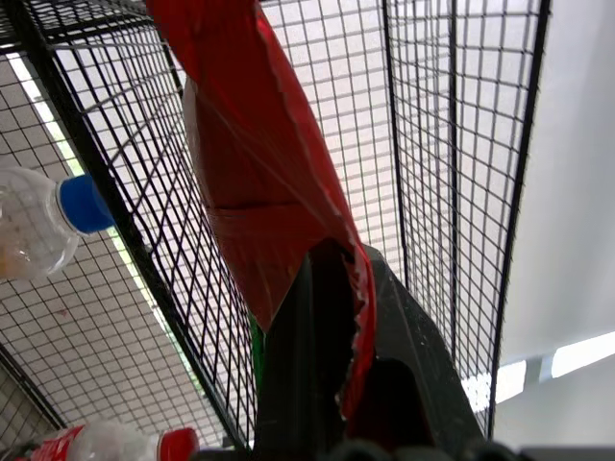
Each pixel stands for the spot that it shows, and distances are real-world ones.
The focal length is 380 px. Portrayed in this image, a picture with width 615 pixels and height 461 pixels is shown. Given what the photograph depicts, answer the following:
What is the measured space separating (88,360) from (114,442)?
1.247ft

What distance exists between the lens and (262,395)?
66mm

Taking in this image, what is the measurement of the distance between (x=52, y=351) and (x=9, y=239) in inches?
17.48

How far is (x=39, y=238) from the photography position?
0.195 m

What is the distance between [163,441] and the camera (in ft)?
0.784

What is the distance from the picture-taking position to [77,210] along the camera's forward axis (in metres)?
0.201

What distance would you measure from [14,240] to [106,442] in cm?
13.8

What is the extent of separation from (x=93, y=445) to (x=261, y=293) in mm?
186

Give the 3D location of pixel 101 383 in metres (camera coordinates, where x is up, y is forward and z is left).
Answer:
(-0.233, 0.573, 0.315)

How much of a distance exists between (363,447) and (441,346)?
2.5cm

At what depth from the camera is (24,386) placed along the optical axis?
51.0cm

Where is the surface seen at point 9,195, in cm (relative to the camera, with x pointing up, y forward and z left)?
(1.9, 19.6, 15.7)

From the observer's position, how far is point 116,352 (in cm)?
58.0

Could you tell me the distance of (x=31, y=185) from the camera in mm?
204

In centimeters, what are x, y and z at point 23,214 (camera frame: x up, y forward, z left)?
(0.9, 19.2, 14.6)

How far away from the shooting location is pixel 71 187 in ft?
0.672

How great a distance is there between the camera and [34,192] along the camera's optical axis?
0.200m
